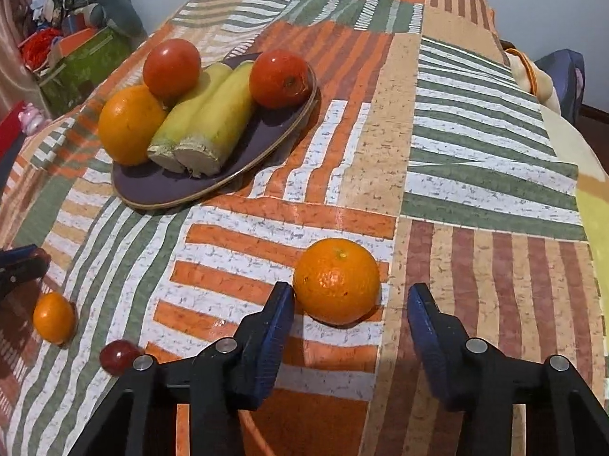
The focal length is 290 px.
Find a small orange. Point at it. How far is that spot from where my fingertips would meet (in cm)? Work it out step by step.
Where the fingertips would meet: pixel (350, 300), depth ≈ 12.9 cm
Small orange: pixel (336, 280), depth ≈ 11.1 cm
Ahead = object depth - fingertip depth = 11.1 - 12.9 = -1.8 cm
Right of the fingertips ≈ -0.6 cm
Down from the fingertips ≈ -1.3 cm
Straight-line distance = √(ahead² + right² + down²) = √((-1.8)² + (-0.6)² + (-1.3)²) = 2.3 cm
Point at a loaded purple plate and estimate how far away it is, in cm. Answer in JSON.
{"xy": [137, 191], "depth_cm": 17.6}
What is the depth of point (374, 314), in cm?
12.3
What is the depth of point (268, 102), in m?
0.185
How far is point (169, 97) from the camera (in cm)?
18.3
